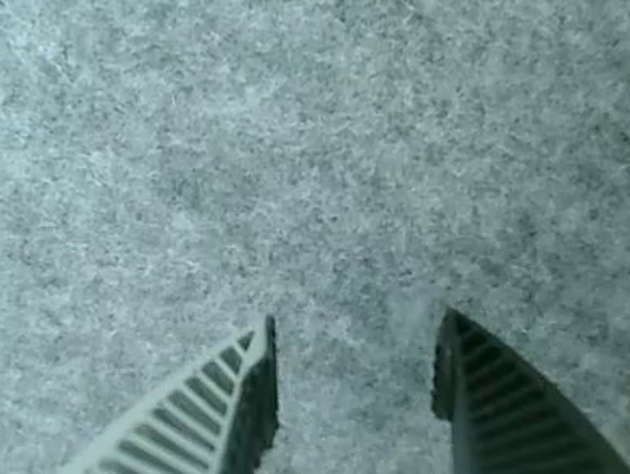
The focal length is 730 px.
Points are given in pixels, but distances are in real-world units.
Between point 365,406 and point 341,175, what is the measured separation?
0.166 ft

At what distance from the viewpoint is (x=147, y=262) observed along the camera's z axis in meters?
0.157

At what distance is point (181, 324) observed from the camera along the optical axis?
0.158 meters

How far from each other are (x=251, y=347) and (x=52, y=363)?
0.059 m

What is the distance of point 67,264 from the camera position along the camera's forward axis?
157 millimetres

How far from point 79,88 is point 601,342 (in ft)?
0.410

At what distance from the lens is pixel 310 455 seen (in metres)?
0.160

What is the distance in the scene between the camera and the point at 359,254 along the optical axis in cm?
15.8

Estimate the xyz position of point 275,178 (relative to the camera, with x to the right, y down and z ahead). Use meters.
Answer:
(-0.008, -0.012, 0.156)

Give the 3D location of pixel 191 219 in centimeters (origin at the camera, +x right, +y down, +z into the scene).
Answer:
(-2.6, -0.4, 15.7)

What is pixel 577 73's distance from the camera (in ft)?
0.510

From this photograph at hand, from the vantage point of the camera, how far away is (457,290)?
0.158 m

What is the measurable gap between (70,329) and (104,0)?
70 mm

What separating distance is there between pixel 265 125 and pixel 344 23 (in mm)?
27

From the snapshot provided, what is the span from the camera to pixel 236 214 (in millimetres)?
157

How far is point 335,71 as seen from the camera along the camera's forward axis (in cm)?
15.5

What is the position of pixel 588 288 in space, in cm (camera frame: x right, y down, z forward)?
(6.0, 1.1, 15.9)

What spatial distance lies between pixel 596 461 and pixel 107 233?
10.7cm
